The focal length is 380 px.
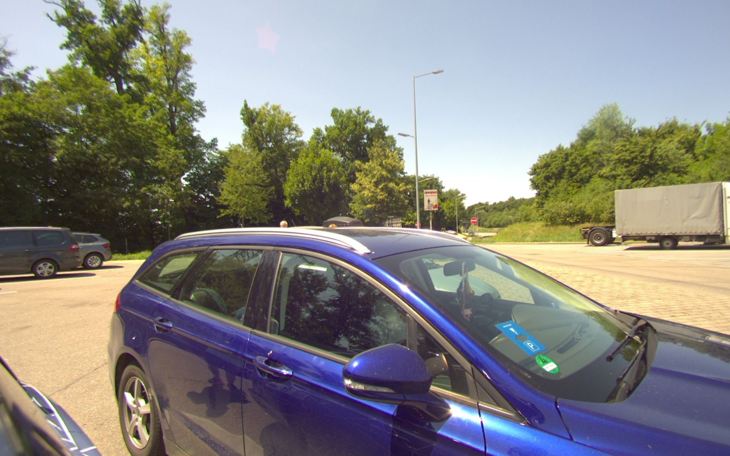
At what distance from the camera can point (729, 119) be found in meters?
35.8

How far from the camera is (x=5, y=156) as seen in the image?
20.6 meters

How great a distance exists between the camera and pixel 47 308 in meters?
7.56

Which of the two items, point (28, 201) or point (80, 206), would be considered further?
point (80, 206)

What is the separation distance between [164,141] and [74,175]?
785 cm

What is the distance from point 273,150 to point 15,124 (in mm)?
27991

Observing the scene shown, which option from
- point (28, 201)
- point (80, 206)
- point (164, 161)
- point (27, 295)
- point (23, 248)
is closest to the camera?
point (27, 295)

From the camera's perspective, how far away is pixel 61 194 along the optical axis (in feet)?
86.3

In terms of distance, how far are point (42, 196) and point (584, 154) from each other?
176ft

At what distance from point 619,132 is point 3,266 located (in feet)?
168

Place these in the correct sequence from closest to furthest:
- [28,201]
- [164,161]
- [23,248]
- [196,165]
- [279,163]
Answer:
[23,248], [28,201], [164,161], [196,165], [279,163]

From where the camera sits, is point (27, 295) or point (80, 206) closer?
point (27, 295)

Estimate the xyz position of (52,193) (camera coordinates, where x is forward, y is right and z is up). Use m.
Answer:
(23.98, -19.90, 2.12)

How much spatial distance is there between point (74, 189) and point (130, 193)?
349cm

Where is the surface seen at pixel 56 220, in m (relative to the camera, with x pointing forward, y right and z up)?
(23.97, -19.67, 0.45)

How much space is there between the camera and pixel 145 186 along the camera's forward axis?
2590 cm

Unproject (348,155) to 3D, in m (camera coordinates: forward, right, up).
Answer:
(72.29, -3.10, 13.35)

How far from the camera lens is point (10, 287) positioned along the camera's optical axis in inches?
424

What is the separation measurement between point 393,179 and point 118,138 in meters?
21.5

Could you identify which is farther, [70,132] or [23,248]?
[70,132]

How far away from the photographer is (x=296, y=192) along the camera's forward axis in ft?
114

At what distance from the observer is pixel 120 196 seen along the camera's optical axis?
80.6 ft

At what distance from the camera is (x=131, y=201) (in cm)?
2703
